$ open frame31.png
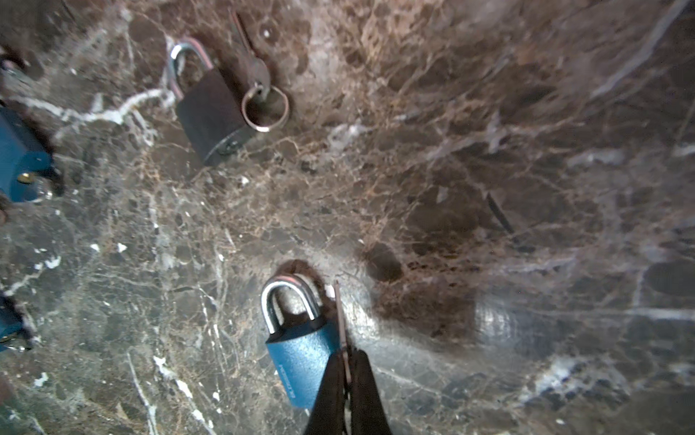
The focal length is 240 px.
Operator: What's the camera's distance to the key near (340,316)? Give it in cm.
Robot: 11.8 centimeters.
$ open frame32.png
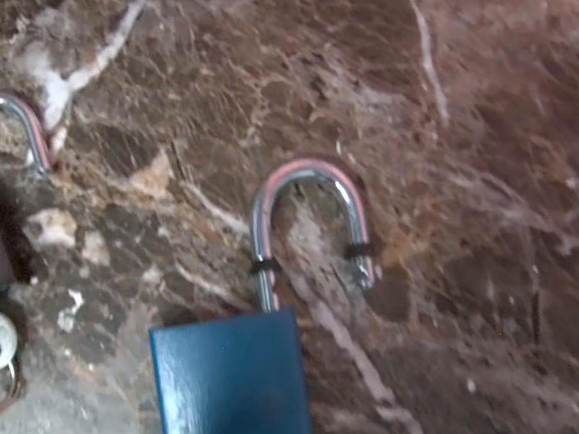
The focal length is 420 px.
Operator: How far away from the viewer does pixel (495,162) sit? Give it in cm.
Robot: 15.2 centimeters.
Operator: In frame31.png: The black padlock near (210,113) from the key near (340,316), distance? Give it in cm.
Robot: 10.6 centimeters.
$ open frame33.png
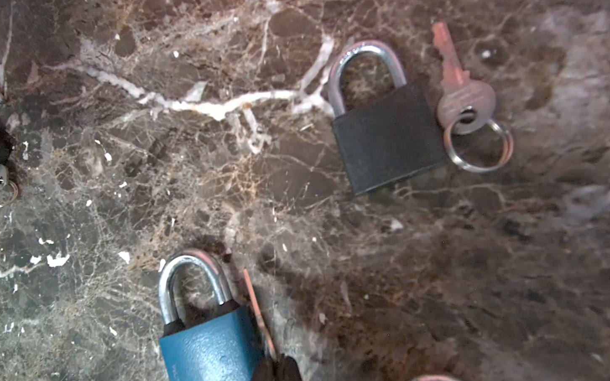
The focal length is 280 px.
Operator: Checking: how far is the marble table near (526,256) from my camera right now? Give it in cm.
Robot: 9.9 centimeters.
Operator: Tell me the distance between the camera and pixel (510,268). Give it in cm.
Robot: 10.0 centimeters.
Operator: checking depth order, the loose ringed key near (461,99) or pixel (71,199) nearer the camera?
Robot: The loose ringed key near (461,99).
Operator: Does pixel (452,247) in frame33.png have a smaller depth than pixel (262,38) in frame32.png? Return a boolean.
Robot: True
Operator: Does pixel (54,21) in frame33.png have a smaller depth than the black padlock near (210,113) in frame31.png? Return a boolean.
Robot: False
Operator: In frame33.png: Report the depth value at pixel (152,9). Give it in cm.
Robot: 15.1 centimeters.
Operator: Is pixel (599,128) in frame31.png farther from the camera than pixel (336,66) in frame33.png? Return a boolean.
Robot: False
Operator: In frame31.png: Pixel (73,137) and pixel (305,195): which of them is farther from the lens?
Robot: Pixel (73,137).
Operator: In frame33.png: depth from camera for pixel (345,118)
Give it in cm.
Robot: 10.6 centimeters.
